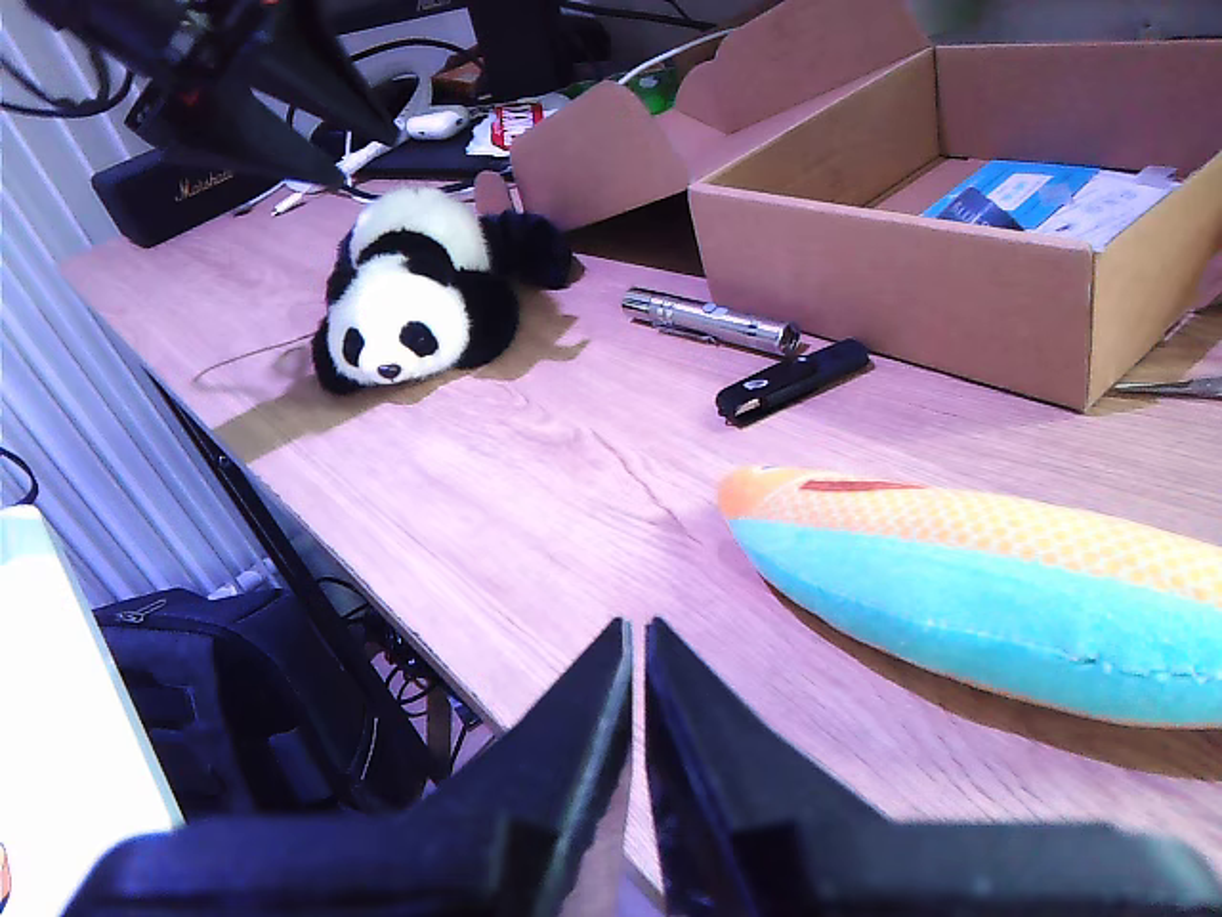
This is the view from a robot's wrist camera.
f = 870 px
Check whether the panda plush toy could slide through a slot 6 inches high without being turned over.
Yes.
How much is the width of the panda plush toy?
4.6 inches.
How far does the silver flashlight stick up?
0.6 inches.
